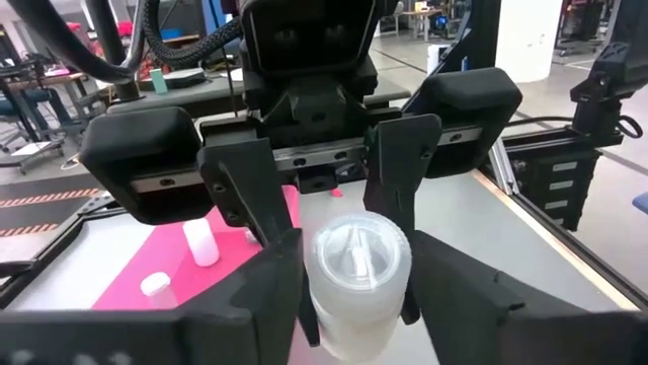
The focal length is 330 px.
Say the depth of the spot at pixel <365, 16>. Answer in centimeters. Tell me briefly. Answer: Along the camera's viewing axis, the spot at pixel <365, 16> is 12.7 cm out.
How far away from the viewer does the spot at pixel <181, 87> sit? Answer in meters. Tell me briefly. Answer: The estimated depth of the spot at pixel <181, 87> from the camera is 0.893 m.
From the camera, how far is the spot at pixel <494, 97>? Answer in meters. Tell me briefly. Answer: Seen from the camera, the spot at pixel <494, 97> lies at a depth of 0.141 m.
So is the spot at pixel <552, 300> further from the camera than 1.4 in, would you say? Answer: yes
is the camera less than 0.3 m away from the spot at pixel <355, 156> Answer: yes
